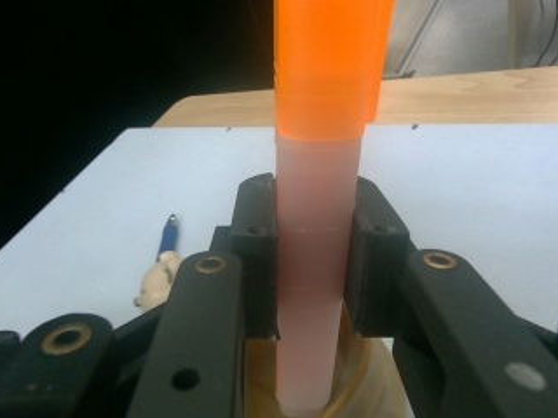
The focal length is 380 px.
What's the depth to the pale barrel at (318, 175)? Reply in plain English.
Around 7.5 cm.
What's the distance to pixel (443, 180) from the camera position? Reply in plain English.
I'd say 24.5 cm.
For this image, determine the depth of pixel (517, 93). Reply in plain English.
I'd say 30.5 cm.
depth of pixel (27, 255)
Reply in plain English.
Somewhere near 39.1 cm.
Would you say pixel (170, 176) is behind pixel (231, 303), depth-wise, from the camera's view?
yes
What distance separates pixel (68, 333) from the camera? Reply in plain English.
5.8 cm, roughly.
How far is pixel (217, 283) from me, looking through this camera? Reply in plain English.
The camera is 6.6 cm from pixel (217, 283).
